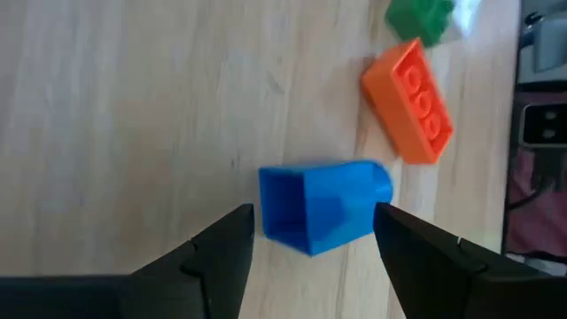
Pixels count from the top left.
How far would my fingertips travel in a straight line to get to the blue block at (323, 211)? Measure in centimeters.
0.5cm
